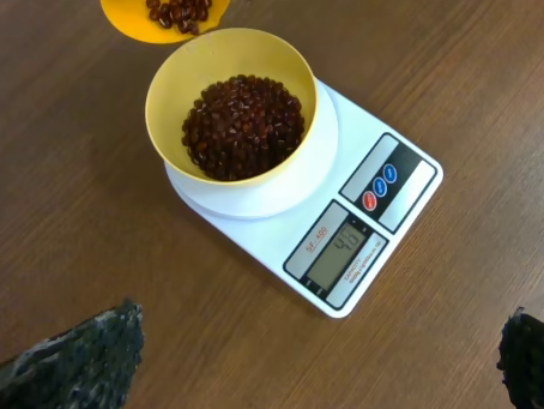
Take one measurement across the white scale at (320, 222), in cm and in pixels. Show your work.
Real span ≈ 15.1 cm
Opposite edges: (248, 251), (357, 106)
Apparent span = √((357 − 248)² + (251 − 106)²) = 181 px
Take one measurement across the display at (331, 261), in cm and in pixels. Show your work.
Real span ≈ 5.2 cm
Opposite edges: (316, 283), (356, 229)
Apparent span = √((356 − 316)² + (283 − 229)²) = 67 px
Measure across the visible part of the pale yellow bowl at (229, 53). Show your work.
Real span ≈ 11.8 cm
Opposite edges: (145, 107), (315, 107)
Apparent span = 315 − 145 = 170 px
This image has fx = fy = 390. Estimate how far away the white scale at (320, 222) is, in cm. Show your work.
Depth = focal length × real span ÷ apparent span = 390 × 15.1 ÷ 181 = 32.5 cm
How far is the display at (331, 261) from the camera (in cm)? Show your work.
Depth = focal length × real span ÷ apparent span = 390 × 5.2 ÷ 67 = 30.3 cm
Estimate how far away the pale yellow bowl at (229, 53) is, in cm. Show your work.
Depth = focal length × real span ÷ apparent span = 390 × 11.8 ÷ 170 = 27.1 cm
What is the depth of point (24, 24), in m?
0.395
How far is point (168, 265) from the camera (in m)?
0.322
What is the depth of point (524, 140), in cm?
34.9
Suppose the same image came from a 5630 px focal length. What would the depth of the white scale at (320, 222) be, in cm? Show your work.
Depth = focal length × real span ÷ apparent span = 5630 × 15.1 ÷ 181 = 469.7 cm
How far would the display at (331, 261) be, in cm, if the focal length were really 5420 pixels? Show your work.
Depth = focal length × real span ÷ apparent span = 5420 × 5.2 ÷ 67 = 420.7 cm
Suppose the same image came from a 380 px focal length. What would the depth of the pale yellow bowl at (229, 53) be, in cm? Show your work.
Depth = focal length × real span ÷ apparent span = 380 × 11.8 ÷ 170 = 26.4 cm
